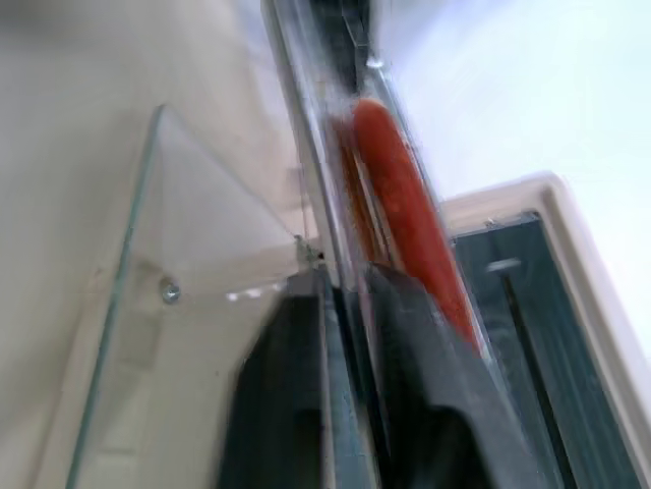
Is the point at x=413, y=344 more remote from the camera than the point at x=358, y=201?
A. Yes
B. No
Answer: B
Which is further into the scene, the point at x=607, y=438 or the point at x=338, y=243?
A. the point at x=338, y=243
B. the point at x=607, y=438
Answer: B
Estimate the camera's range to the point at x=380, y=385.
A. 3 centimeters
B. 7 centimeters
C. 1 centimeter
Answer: B
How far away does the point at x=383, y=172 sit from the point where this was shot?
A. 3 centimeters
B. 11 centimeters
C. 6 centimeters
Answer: B
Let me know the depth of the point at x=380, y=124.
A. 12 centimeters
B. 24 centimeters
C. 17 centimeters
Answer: A
